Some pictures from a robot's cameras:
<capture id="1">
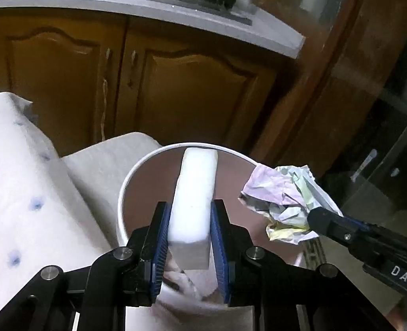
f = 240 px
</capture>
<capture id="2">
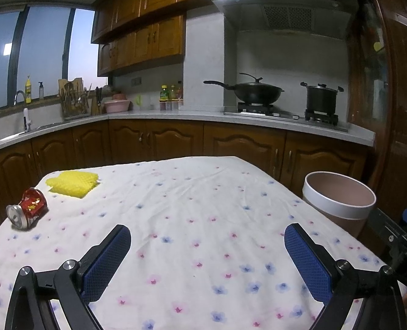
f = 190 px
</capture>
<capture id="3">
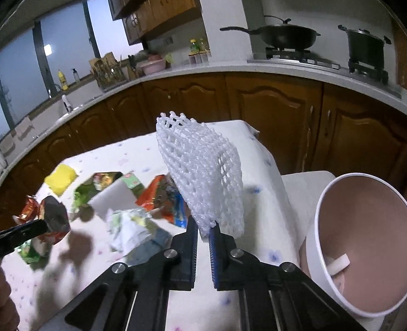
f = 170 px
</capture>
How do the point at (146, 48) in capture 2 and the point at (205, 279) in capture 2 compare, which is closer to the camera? The point at (205, 279) in capture 2.
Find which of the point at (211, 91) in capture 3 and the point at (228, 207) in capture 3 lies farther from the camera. The point at (211, 91) in capture 3.
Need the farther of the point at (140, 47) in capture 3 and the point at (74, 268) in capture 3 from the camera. The point at (140, 47) in capture 3.
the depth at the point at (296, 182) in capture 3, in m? 0.483 m.
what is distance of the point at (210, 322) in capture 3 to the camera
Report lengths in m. 0.103 m.
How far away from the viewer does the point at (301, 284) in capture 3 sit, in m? 0.048 m.
